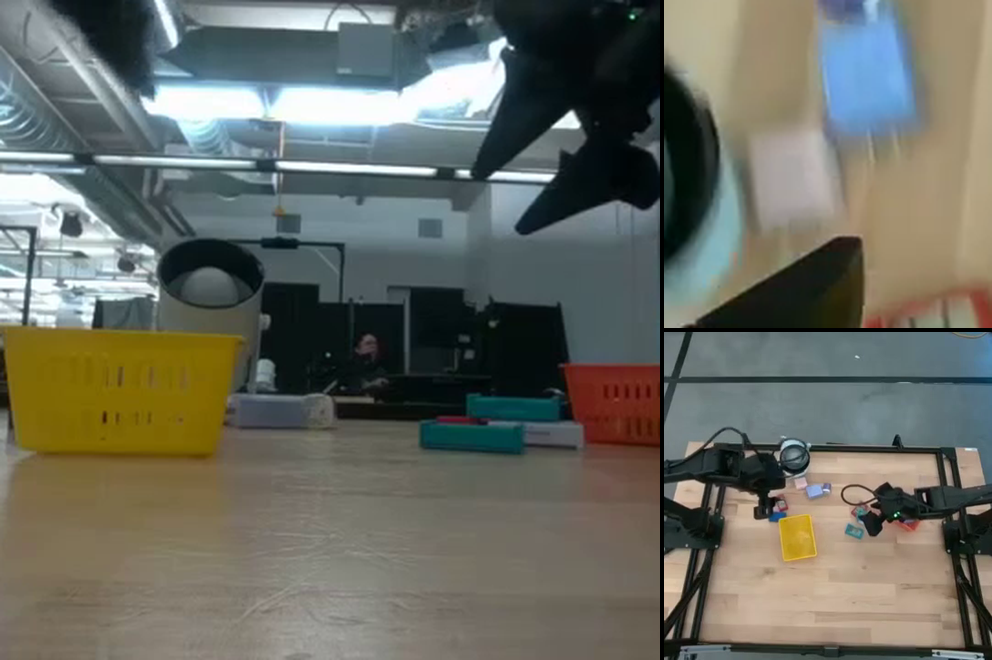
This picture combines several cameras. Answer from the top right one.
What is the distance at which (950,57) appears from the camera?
37.6cm

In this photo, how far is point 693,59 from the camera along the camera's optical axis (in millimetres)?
431

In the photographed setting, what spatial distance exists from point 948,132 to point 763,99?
10.7 cm

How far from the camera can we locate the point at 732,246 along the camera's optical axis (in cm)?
39.7

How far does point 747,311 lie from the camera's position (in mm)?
82

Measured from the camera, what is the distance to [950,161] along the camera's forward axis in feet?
1.209

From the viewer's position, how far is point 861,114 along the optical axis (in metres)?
0.361

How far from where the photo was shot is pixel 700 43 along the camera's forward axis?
0.430 meters

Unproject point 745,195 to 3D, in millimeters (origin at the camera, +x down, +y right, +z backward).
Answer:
(17, -42, -406)

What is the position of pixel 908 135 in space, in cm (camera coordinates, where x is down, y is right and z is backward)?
(-1.5, 4.3, -37.9)

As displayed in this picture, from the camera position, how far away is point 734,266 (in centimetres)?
40.3

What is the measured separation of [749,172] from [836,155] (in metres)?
0.050

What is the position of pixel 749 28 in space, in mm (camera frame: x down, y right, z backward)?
(-77, -42, -421)

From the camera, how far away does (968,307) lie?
0.343 meters

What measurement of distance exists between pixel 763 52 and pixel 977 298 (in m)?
0.181
